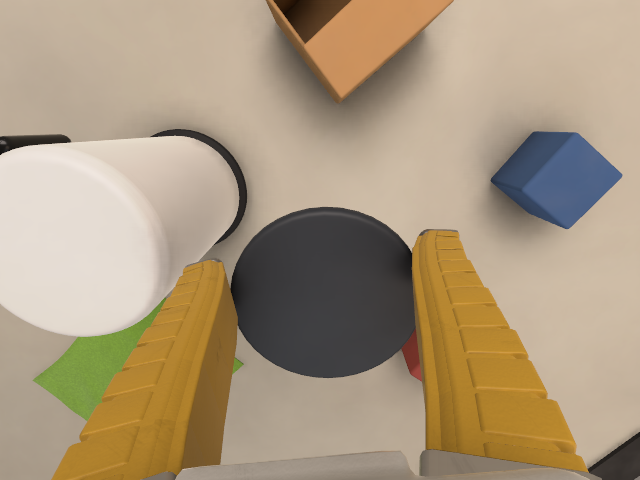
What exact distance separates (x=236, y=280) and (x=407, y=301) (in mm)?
87

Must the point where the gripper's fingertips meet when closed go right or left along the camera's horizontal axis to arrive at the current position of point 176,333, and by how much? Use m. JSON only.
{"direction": "left", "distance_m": 0.046}

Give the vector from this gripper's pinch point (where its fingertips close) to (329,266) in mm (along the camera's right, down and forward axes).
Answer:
(4, -3, -5)

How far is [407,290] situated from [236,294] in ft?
0.283

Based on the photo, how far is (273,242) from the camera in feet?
0.519

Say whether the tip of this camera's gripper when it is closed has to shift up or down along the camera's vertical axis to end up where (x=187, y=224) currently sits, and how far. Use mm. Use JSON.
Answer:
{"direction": "up", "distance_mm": 26}

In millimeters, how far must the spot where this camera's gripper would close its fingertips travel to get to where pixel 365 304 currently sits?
28

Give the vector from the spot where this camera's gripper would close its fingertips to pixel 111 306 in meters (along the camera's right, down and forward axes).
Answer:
(-0.116, 0.021, 0.016)

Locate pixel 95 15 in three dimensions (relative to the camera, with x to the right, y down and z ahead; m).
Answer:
(-0.199, -0.199, 0.295)

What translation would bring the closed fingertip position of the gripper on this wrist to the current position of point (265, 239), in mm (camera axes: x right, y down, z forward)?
(-27, -16, -10)

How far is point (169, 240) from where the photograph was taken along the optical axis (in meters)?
0.183

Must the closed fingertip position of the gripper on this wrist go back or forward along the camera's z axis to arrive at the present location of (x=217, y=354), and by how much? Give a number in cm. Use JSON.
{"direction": "back", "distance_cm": 5.9}

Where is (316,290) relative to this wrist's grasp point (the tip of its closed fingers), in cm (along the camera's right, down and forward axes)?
(-0.3, 0.9, 0.0)

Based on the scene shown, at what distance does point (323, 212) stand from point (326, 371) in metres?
0.092

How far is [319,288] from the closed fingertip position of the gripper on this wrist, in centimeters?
0.8

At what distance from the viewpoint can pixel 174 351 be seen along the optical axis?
3.76 inches

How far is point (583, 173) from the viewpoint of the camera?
276 mm

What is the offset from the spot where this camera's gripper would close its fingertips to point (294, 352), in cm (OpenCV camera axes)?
(-1.5, 4.5, 1.4)

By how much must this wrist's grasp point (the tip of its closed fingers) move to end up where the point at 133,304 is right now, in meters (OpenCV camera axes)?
(-0.104, 0.020, 0.016)

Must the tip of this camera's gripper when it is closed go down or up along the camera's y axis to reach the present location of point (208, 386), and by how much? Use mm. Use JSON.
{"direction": "down", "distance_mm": 25}
